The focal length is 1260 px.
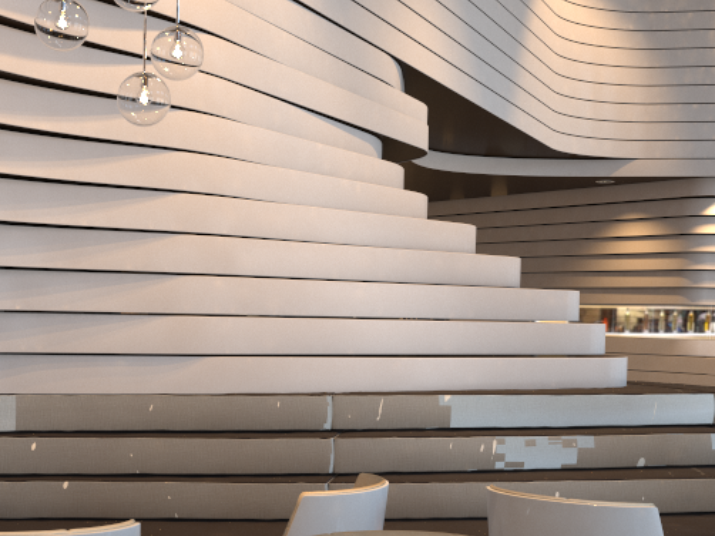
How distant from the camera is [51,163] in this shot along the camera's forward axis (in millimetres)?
5074

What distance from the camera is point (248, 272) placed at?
5.75m

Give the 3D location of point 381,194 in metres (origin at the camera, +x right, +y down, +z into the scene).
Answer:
(0.12, -0.39, 6.86)

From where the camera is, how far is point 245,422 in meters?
5.60

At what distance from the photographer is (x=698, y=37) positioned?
12852 millimetres

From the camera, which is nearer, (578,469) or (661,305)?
(578,469)

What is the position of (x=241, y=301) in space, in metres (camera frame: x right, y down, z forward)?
(-0.53, 0.15, 5.69)

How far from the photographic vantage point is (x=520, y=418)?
6.16 meters

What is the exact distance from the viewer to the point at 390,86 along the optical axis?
801cm

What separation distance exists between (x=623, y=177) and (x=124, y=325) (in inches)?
335

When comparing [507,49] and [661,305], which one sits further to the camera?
[661,305]

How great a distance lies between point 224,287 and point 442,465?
1.29 meters

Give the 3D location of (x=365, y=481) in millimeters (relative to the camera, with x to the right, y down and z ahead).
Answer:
(26, 694, 4074)

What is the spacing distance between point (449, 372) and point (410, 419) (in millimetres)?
425

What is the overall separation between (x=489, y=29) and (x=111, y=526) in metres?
7.66

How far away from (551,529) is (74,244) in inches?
99.3

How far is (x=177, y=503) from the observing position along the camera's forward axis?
527cm

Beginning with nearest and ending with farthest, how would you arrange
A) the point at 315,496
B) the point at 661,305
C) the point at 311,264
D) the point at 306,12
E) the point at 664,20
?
the point at 315,496 → the point at 311,264 → the point at 306,12 → the point at 664,20 → the point at 661,305

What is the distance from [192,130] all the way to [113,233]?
0.59 meters

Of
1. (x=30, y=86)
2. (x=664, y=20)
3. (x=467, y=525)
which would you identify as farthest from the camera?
(x=664, y=20)

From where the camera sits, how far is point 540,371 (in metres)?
6.58

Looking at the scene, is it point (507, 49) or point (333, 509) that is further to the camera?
point (507, 49)

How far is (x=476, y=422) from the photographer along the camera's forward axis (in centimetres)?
606
